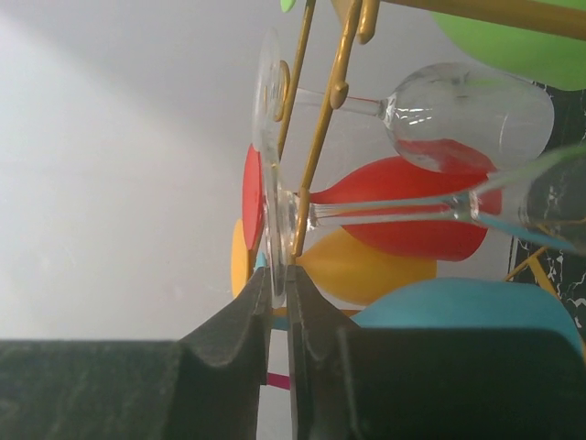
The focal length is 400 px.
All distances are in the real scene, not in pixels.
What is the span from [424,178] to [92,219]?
1.282 ft

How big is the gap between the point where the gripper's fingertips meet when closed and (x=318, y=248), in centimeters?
19.9

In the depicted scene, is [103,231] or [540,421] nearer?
[540,421]

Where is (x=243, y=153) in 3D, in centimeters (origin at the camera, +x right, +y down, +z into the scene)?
(-6.3, -8.4, 50.3)

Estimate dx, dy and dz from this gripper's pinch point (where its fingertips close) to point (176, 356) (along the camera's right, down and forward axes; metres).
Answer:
(-0.006, -0.008, -0.111)

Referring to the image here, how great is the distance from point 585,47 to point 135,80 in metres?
0.453

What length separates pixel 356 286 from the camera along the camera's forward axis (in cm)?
33.1

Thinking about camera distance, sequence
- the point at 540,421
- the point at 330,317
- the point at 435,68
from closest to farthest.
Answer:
the point at 540,421
the point at 330,317
the point at 435,68

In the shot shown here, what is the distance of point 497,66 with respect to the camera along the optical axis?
0.198m

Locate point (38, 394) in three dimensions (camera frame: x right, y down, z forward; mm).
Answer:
(-20, 14, 30)

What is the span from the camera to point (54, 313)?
470 millimetres

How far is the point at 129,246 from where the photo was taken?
483mm

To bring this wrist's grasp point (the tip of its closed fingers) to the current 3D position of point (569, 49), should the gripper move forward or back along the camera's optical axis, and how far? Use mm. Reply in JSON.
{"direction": "forward", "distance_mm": 27}

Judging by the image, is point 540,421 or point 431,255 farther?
point 431,255

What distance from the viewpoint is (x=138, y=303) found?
0.486m

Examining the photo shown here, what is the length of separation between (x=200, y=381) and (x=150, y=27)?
533 millimetres

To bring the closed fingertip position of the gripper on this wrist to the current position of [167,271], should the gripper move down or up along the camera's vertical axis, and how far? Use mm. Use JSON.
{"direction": "down", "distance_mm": 44}

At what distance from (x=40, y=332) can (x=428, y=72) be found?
50.2 centimetres

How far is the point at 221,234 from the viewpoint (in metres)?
0.500

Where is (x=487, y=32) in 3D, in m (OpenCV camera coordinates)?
(0.086, -0.083, 0.178)

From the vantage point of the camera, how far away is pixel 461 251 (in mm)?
293

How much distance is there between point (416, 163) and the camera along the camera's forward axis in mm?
270

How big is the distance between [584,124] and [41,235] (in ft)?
2.041

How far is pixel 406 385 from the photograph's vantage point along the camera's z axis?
33 millimetres

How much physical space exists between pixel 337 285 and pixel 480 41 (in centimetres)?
21.0

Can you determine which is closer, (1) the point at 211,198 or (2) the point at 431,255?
(2) the point at 431,255

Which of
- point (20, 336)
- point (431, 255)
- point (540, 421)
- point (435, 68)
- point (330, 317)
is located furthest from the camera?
point (20, 336)
